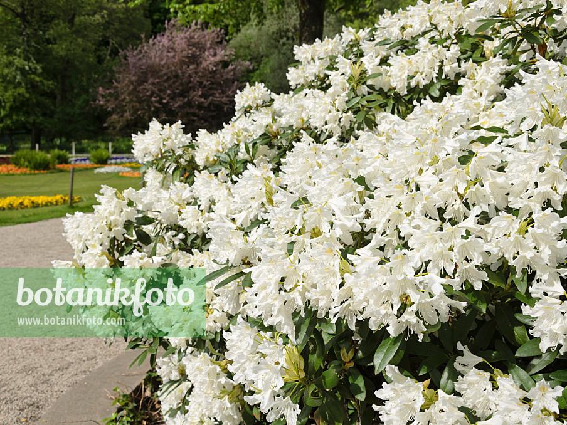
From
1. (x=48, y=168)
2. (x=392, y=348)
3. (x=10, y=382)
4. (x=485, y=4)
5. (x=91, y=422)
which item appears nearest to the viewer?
(x=392, y=348)

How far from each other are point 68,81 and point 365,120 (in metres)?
30.9

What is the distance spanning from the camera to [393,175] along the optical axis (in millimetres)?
1368

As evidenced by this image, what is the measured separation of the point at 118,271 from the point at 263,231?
3.71 feet

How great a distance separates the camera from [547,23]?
76.8 inches

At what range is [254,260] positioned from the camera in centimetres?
161

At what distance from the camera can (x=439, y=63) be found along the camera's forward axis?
7.68ft

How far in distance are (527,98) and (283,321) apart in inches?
37.8

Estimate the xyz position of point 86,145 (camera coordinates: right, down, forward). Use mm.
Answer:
(-11817, -4052, 26694)

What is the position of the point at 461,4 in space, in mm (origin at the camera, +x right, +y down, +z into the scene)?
(944, -1108, 2393)

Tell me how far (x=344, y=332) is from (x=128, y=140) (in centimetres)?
2797

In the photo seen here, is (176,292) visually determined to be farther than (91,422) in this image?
No

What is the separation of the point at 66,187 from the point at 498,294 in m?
14.2

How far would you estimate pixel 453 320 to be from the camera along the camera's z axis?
1.34m

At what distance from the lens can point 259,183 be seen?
1.74m

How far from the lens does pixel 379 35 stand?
9.50 feet

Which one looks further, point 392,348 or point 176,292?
point 176,292

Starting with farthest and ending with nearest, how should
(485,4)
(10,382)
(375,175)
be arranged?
(10,382), (485,4), (375,175)

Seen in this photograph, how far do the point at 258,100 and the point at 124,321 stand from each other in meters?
1.61

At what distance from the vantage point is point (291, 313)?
1.34m

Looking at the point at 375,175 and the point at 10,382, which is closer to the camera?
the point at 375,175

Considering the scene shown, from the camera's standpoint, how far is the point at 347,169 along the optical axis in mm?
1488

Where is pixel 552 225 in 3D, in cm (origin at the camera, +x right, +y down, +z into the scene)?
(66, 3, 111)
